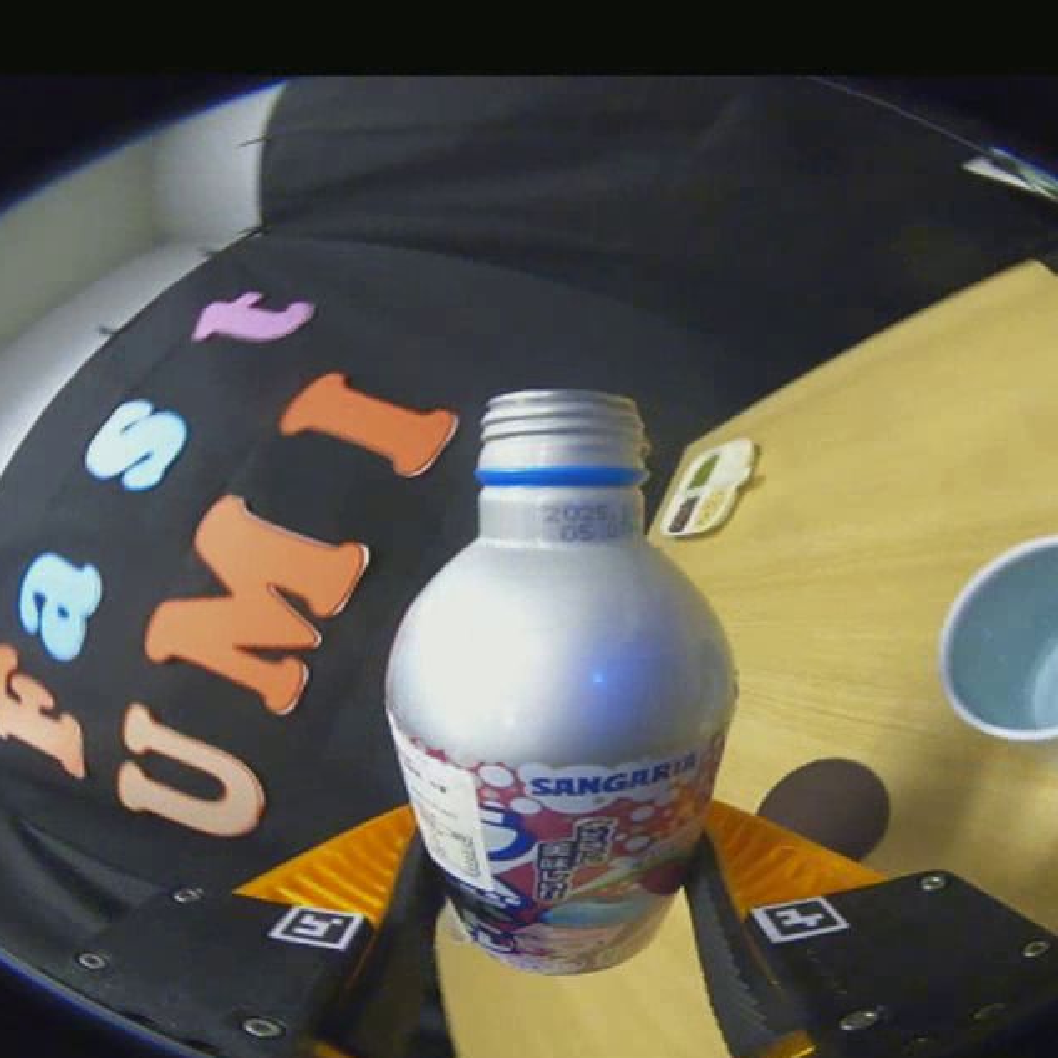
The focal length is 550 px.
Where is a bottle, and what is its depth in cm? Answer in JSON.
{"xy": [560, 674], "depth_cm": 7.4}
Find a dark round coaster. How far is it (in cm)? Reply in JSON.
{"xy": [828, 799], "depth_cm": 20.3}
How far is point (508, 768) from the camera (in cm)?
7.6
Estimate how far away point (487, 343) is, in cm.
71.1
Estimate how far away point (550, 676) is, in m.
0.074
